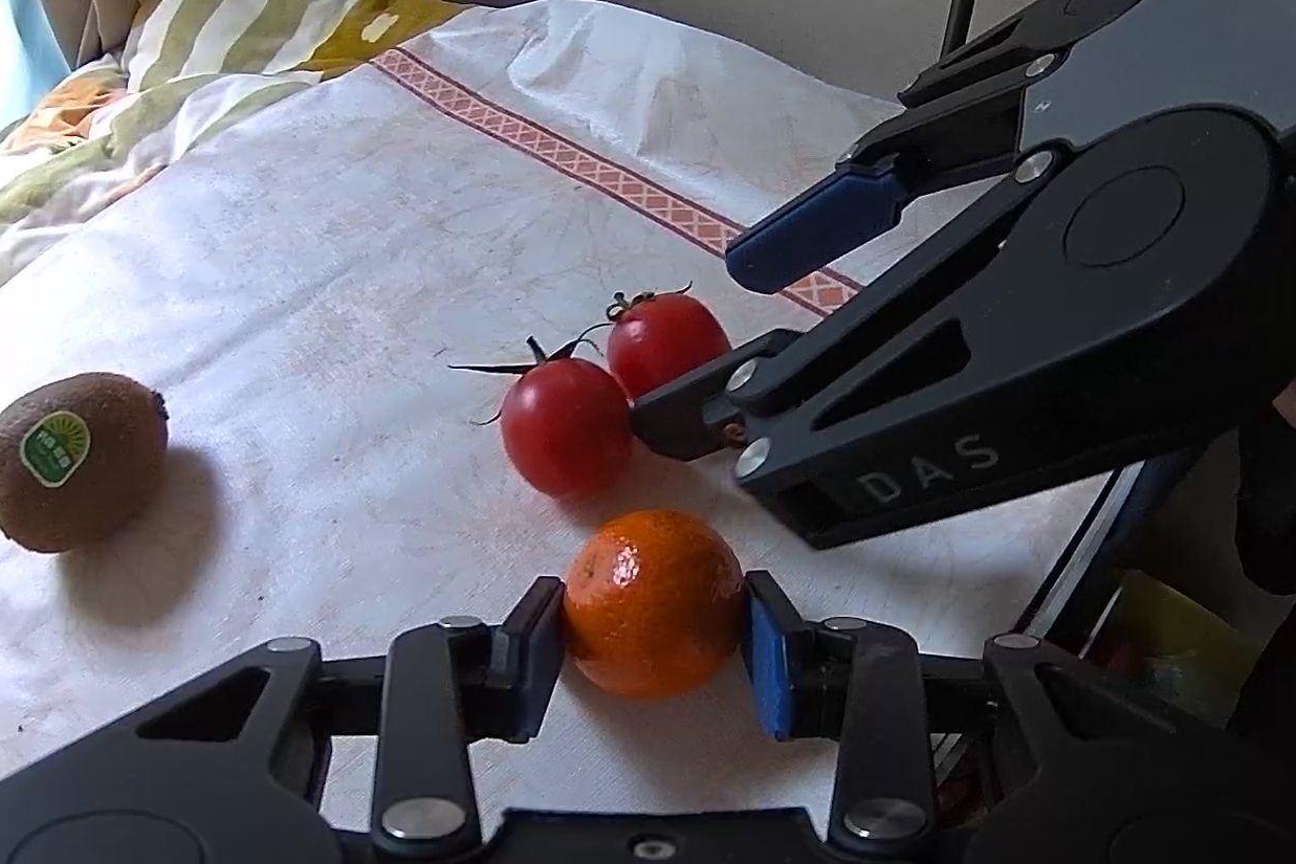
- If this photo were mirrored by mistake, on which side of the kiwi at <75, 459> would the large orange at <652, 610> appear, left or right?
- left
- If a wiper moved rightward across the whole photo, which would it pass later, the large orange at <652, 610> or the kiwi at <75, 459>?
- the large orange
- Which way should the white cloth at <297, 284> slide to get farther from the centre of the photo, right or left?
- left
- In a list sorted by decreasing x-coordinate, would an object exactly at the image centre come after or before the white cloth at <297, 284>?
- before
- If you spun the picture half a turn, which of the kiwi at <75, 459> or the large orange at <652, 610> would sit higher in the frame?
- the large orange
